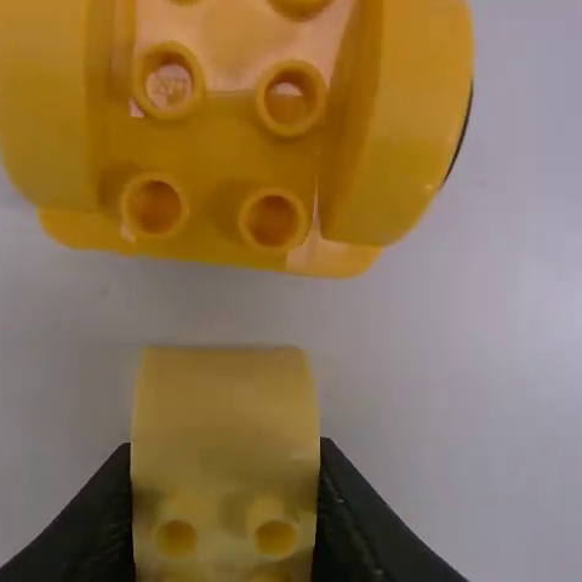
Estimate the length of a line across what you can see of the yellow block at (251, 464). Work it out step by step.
Real span ≈ 3.1 cm
Edge pixels: (130, 464), (319, 464)
Apparent span = 319 − 130 = 189 px
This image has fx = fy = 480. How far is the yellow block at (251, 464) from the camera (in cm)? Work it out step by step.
Distance from the camera = focal length × real span / apparent span = 480 × 3.1 / 189 = 7.9 cm
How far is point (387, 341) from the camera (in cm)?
9.8
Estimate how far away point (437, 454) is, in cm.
10.5
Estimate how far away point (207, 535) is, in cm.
7.7
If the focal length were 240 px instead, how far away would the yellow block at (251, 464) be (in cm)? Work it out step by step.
Distance from the camera = focal length × real span / apparent span = 240 × 3.1 / 189 = 3.9 cm
